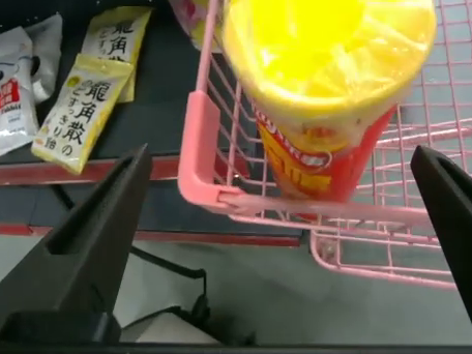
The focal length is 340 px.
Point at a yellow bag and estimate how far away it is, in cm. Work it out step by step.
Position in the image: (72, 126)
Edges: (54, 161), (106, 60)
Size in pixels = √((106 − 54)² + (161 − 60)²) = 114 px
Physical size ≈ 18.5 cm
Depth = focal length × physical size / size in pixels = 340 × 18.5 / 114 = 55.2 cm
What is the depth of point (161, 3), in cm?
58.4
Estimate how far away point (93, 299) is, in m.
0.08
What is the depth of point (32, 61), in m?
0.61
